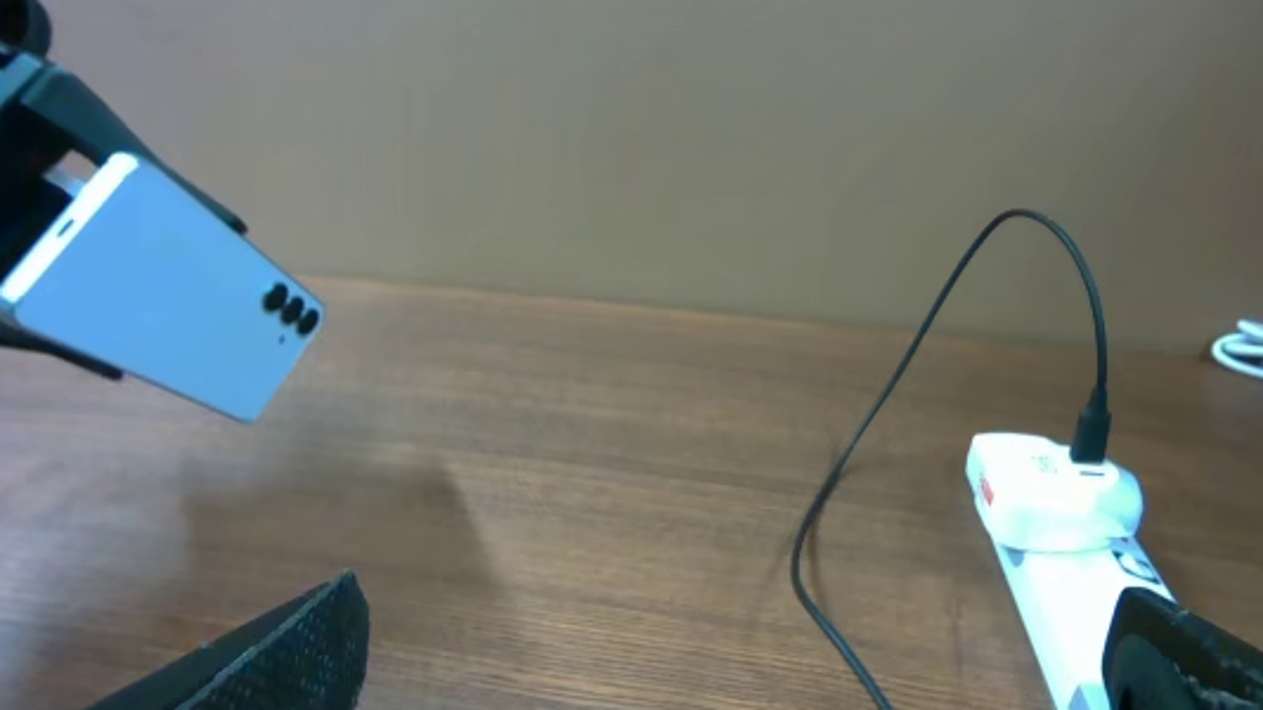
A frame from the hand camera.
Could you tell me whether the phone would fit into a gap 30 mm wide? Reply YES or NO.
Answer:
NO.
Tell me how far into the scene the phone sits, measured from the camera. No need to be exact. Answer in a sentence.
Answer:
I'd say 283 mm.
